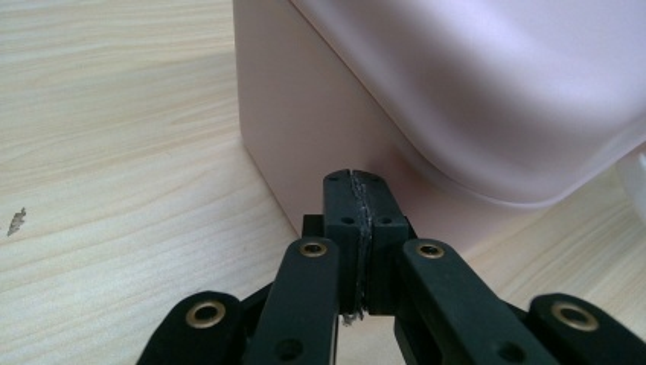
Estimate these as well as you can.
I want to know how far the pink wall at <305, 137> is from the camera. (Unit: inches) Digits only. 5.5
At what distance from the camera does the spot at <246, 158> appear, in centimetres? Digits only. 22.1
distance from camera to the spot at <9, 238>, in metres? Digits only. 0.170
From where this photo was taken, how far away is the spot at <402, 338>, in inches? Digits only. 2.9
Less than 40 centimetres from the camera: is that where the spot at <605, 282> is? Yep
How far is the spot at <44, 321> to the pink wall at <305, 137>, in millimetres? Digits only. 148
